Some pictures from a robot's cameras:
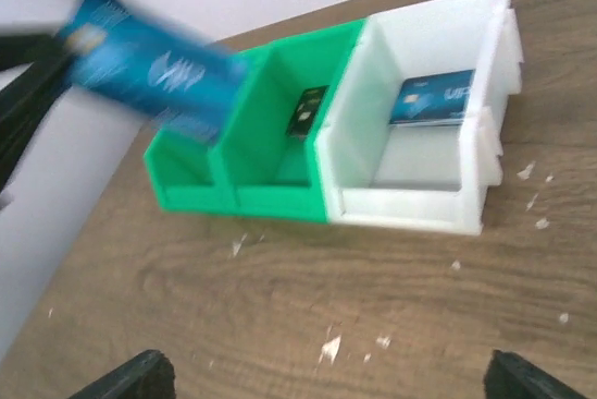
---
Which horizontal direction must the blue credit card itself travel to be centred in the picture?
Left.

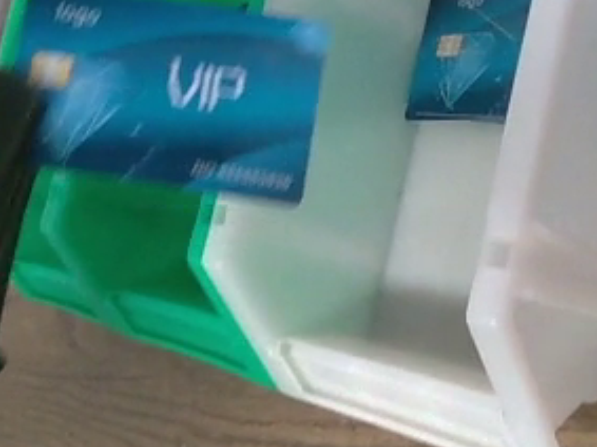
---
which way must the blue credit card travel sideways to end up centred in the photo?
Right.

